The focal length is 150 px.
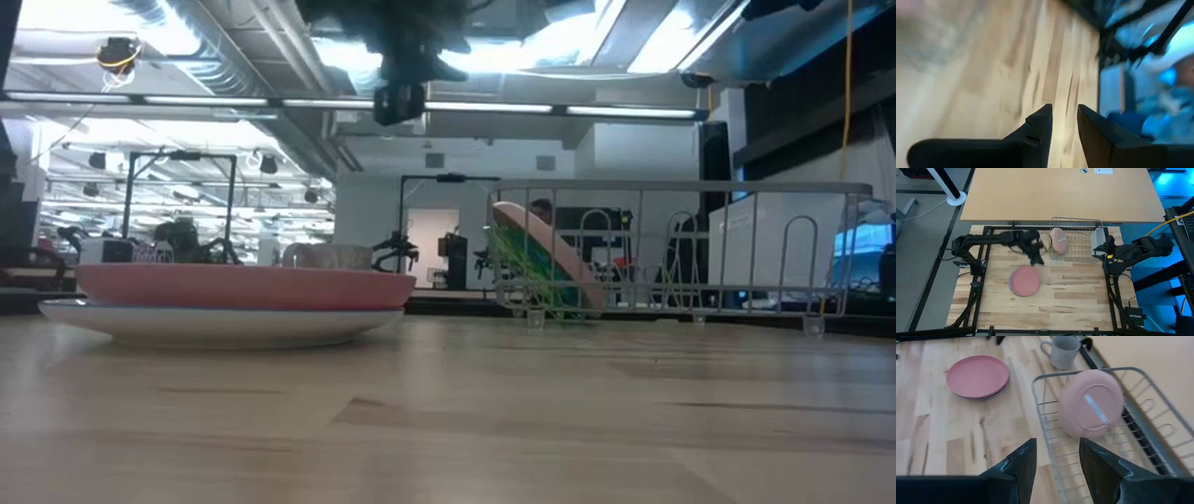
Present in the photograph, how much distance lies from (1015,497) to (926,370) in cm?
66.6

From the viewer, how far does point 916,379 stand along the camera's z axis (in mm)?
515

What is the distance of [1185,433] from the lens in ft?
1.620

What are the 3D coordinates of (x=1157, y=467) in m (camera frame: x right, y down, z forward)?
(0.318, 0.136, 0.427)

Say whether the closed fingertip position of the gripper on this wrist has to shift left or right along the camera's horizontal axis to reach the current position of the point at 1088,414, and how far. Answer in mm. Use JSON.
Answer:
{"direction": "right", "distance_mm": 101}

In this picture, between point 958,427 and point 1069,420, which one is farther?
point 958,427

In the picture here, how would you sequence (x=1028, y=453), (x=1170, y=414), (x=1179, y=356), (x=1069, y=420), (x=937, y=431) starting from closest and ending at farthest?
(x=1028, y=453) → (x=1069, y=420) → (x=937, y=431) → (x=1170, y=414) → (x=1179, y=356)

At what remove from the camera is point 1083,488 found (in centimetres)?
38.2

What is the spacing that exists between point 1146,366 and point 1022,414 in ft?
1.950

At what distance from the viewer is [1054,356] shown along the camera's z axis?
22.05 inches

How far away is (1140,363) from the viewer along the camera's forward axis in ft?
2.207

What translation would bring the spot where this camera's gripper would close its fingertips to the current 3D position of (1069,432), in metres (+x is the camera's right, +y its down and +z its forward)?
(0.057, 0.015, 0.297)

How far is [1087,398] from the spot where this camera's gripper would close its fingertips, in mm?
292

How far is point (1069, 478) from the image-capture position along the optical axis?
1.286 feet

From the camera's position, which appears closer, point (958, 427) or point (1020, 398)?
point (958, 427)

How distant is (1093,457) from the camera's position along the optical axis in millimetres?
81

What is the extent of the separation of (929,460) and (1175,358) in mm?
1046

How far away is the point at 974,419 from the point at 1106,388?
379 millimetres

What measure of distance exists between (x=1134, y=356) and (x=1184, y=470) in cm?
51.1

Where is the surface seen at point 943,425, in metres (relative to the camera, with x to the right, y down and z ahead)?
(-0.293, 0.016, 0.436)

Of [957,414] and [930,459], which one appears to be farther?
[957,414]

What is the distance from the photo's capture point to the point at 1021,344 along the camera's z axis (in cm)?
66.5

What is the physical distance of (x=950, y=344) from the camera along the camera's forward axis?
2.052ft

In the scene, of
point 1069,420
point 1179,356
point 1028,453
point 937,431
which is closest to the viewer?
point 1028,453

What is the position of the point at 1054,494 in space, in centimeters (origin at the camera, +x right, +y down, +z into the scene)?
(2.4, 18.2, 36.9)

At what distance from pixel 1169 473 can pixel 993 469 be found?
52.0 centimetres

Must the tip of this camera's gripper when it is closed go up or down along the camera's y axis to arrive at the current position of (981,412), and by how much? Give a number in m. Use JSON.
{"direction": "up", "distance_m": 0.040}
